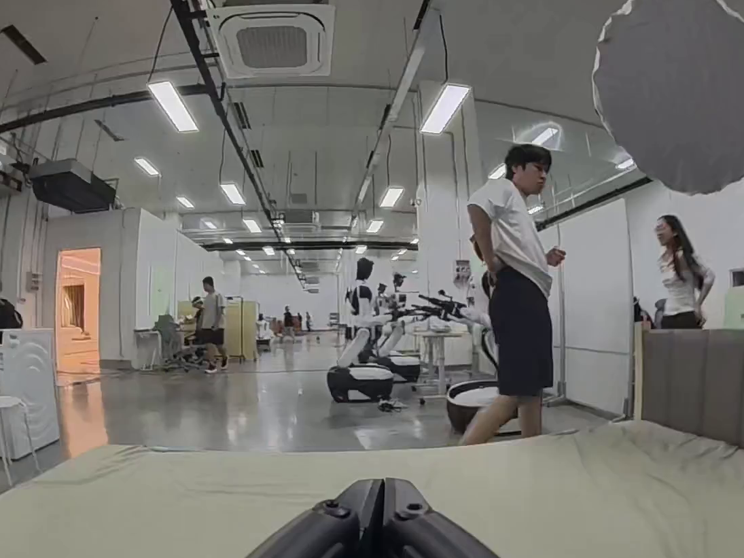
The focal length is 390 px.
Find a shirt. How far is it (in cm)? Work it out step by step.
Location: (518, 245)
Endpoints: (487, 181), (545, 295)
Size in pixels = sqrt((545 - 487)^2 + (295 - 181)^2) = 128 px
True size ≈ 60.5 cm
Distance = focal length * true size / size in pixels = 390 * 60.5 / 128 = 184.3 cm
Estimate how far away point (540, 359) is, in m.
1.686
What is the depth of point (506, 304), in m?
1.736
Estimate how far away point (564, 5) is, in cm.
391.5
